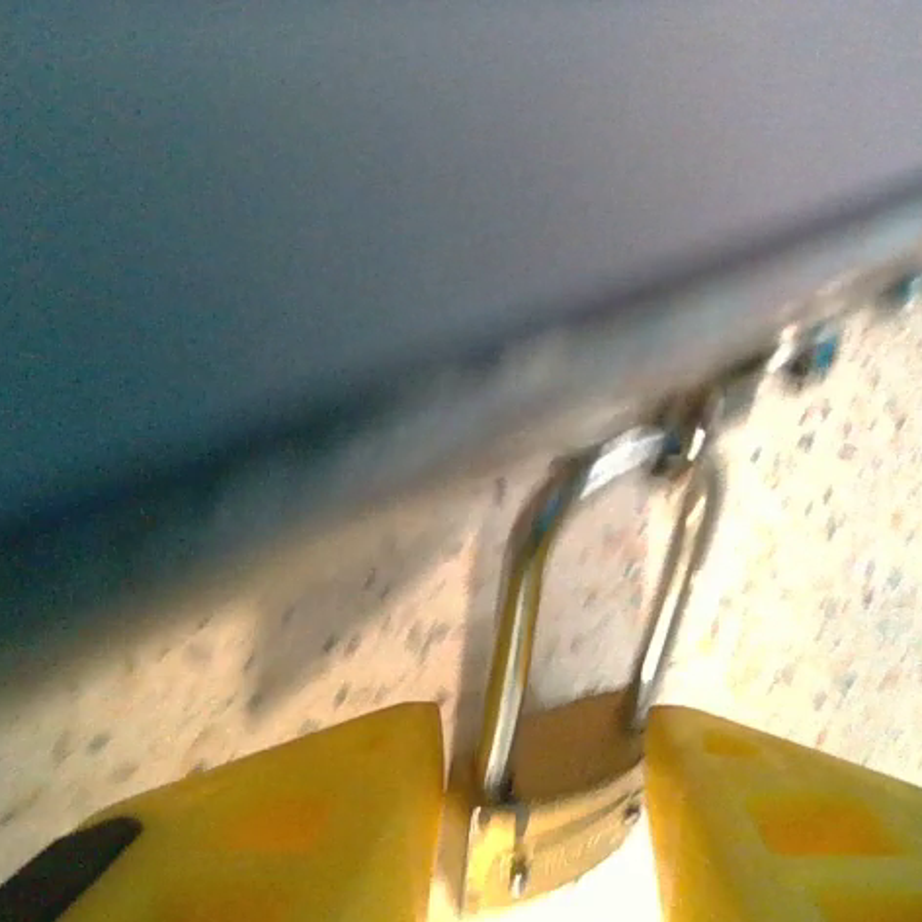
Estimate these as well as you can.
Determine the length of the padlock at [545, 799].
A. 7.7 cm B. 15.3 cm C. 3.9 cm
A

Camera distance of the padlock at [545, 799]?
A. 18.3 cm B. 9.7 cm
B

